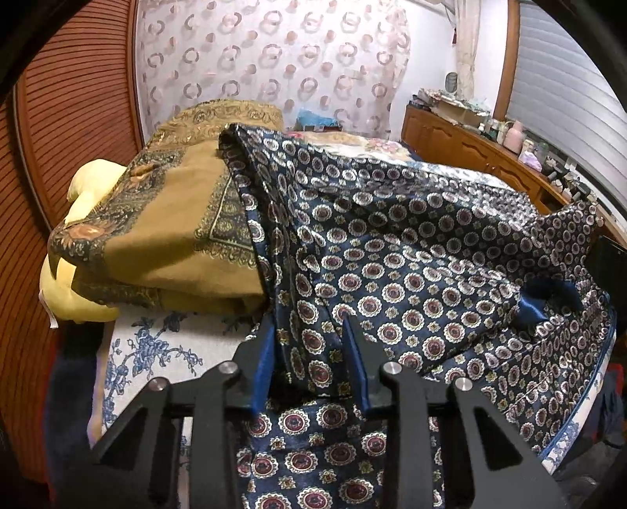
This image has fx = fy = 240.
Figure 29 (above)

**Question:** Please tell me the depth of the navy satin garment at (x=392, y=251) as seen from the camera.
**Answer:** The navy satin garment at (x=392, y=251) has a depth from the camera of 18.7 centimeters.

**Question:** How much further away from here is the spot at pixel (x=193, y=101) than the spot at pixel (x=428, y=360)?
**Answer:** The difference in camera distance, the spot at pixel (x=193, y=101) minus the spot at pixel (x=428, y=360), is 133.2 centimeters.

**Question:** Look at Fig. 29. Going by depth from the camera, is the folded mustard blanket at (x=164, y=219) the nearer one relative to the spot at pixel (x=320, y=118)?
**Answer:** yes

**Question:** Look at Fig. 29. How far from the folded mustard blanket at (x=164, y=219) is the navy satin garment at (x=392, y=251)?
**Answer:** Between the navy satin garment at (x=392, y=251) and the folded mustard blanket at (x=164, y=219), the distance is 16.8 centimeters.

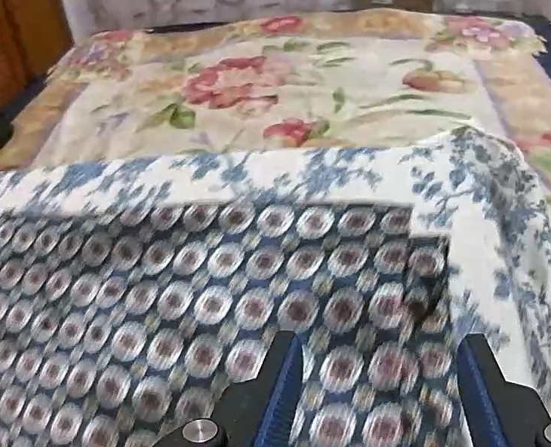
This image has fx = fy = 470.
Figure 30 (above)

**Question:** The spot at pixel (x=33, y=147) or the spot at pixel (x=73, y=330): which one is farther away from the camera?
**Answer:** Of the spot at pixel (x=33, y=147) and the spot at pixel (x=73, y=330), the one sitting further away is the spot at pixel (x=33, y=147).

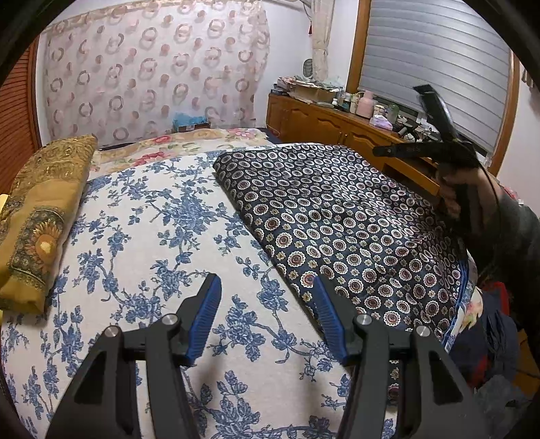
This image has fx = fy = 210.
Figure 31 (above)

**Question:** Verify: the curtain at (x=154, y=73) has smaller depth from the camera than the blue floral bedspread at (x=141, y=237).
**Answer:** no

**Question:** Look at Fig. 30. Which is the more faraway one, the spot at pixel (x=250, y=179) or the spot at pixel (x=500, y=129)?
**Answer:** Between the spot at pixel (x=250, y=179) and the spot at pixel (x=500, y=129), the object deeper in the scene is the spot at pixel (x=500, y=129).

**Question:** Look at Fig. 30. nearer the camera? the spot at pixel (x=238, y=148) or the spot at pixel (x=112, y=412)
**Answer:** Between the spot at pixel (x=112, y=412) and the spot at pixel (x=238, y=148), the nearer to the camera turns out to be the spot at pixel (x=112, y=412).

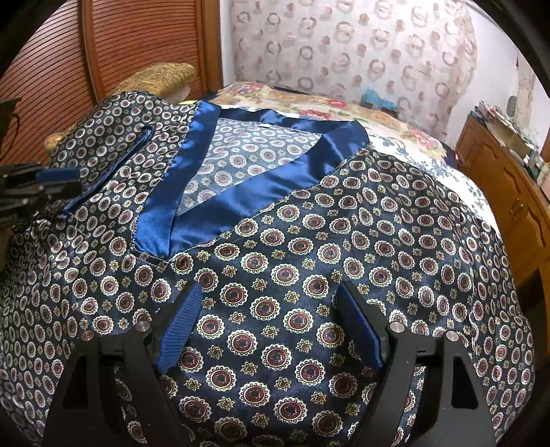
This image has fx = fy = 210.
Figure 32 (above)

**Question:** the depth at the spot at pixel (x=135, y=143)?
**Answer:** The spot at pixel (x=135, y=143) is at a depth of 22.2 centimeters.

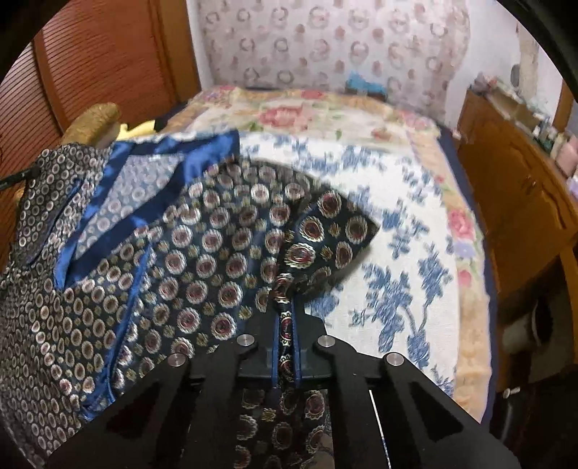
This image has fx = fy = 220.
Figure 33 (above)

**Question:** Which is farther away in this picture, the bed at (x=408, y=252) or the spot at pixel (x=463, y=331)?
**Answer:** Measured from the camera, the farther of the bed at (x=408, y=252) and the spot at pixel (x=463, y=331) is the spot at pixel (x=463, y=331).

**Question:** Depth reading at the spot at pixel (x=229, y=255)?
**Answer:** The depth of the spot at pixel (x=229, y=255) is 15.1 centimeters.

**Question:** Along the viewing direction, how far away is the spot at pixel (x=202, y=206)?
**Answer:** The distance between the lens and the spot at pixel (x=202, y=206) is 17.4 centimeters.

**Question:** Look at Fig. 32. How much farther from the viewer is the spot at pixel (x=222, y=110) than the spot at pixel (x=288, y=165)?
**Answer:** From the viewpoint, the spot at pixel (x=222, y=110) is farther than the spot at pixel (x=288, y=165) by approximately 9.1 centimeters.

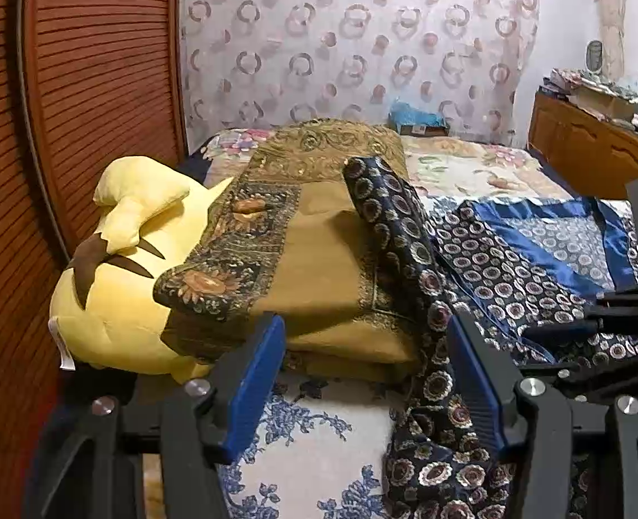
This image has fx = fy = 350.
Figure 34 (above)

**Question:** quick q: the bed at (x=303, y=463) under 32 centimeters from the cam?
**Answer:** yes

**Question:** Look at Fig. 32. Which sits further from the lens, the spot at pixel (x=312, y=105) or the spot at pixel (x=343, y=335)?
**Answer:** Comparing the spot at pixel (x=312, y=105) and the spot at pixel (x=343, y=335), the more distant object is the spot at pixel (x=312, y=105).

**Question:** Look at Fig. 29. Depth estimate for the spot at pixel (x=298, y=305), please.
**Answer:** The z-distance from the camera to the spot at pixel (x=298, y=305) is 14.0 centimeters.

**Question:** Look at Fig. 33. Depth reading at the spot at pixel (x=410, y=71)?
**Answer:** The estimated depth of the spot at pixel (x=410, y=71) from the camera is 114.2 centimeters.

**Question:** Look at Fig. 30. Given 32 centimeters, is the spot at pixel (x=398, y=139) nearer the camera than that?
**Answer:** no

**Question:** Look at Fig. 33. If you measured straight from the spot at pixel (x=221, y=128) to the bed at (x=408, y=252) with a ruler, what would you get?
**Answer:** The distance from the spot at pixel (x=221, y=128) to the bed at (x=408, y=252) is 93.2 centimeters.

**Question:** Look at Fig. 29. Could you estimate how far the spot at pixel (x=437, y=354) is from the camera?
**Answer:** The distance from the camera to the spot at pixel (x=437, y=354) is 12.7 centimeters.

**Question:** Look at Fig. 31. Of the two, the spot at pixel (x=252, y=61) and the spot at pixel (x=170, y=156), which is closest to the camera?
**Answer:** For the spot at pixel (x=252, y=61) versus the spot at pixel (x=170, y=156), closer to the camera is the spot at pixel (x=170, y=156).

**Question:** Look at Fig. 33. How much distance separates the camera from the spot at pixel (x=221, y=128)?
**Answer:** The camera is separated from the spot at pixel (x=221, y=128) by 85.4 centimeters.

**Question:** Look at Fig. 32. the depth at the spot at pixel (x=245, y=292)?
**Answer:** The spot at pixel (x=245, y=292) sits 11.5 centimeters from the camera.

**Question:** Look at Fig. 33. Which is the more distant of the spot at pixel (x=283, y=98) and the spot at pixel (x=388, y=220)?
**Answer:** Measured from the camera, the farther of the spot at pixel (x=283, y=98) and the spot at pixel (x=388, y=220) is the spot at pixel (x=283, y=98).

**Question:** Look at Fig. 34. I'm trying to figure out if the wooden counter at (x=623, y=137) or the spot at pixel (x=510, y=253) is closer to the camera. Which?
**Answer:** Out of the wooden counter at (x=623, y=137) and the spot at pixel (x=510, y=253), closest to the camera is the spot at pixel (x=510, y=253).

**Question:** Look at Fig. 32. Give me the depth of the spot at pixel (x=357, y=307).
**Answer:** The distance between the lens and the spot at pixel (x=357, y=307) is 8.4 centimeters.

